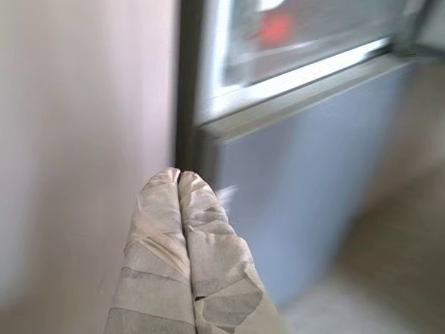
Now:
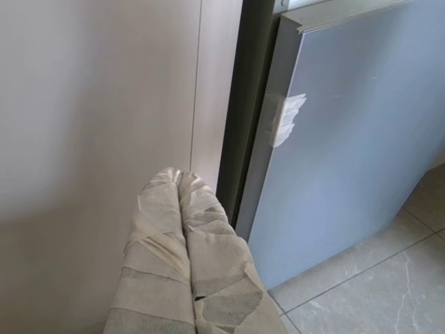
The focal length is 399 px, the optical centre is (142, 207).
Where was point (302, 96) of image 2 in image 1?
[234, 187]
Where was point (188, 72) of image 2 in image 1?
[132, 176]
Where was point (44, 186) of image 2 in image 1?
[10, 286]
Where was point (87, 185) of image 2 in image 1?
[49, 279]
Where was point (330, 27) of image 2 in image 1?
[244, 137]
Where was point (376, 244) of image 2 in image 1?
[318, 290]
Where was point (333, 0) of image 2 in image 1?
[246, 111]
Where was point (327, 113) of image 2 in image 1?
[254, 196]
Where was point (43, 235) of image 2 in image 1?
[10, 326]
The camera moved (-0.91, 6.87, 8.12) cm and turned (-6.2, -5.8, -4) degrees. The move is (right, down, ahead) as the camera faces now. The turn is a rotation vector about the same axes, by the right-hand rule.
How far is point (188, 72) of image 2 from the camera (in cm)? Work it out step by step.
In image 1: (132, 176)
Lens distortion: small
Corrected for the turn = (132, 176) rotated by (6.2, 5.8, 4) degrees = (176, 133)
Disparity in y = 133 - 72 = 61 px
Pixels from centre = 133 - 207 = -74 px
Depth = (focal length × move down - pixels from centre × move ahead) / disparity = (399 × 6.87 - (-74) × 8.12) / 61 = (2741.13 - (-600.88)) / 61 = 3342.01 / 61 = 54.8 cm
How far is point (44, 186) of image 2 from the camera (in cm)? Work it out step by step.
In image 1: (10, 286)
Lens distortion: small
Corrected for the turn = (10, 286) rotated by (6.2, 5.8, 4) degrees = (52, 233)
Disparity in y = 233 - 186 = 47 px
Pixels from centre = 233 - 207 = 26 px
Depth = (focal length × move down - pixels from centre × move ahead) / disparity = (399 × 6.87 - 26 × 8.12) / 47 = (2741.13 - 211.12) / 47 = 2530.01 / 47 = 53.8 cm
